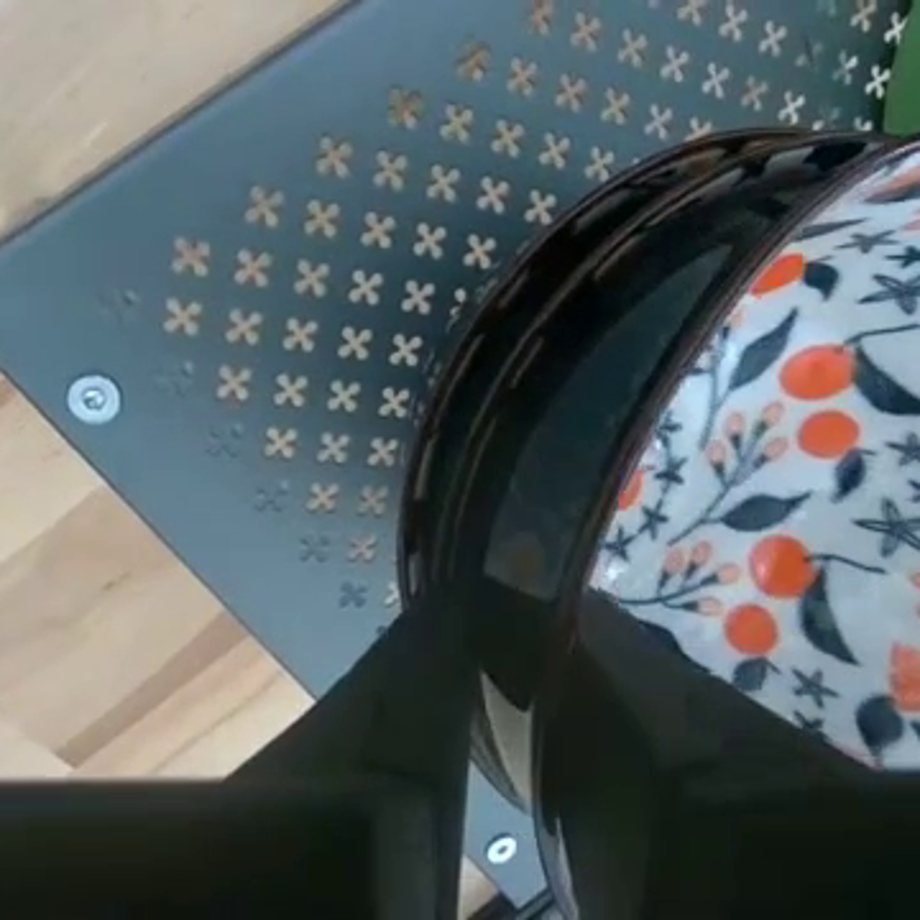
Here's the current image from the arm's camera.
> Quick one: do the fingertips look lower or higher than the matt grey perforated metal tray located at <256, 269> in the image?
Lower
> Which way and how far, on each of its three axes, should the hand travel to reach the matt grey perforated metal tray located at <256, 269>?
Left: 0.044 m, up: 0.035 m and forward: 0.065 m
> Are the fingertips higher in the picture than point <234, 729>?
Yes
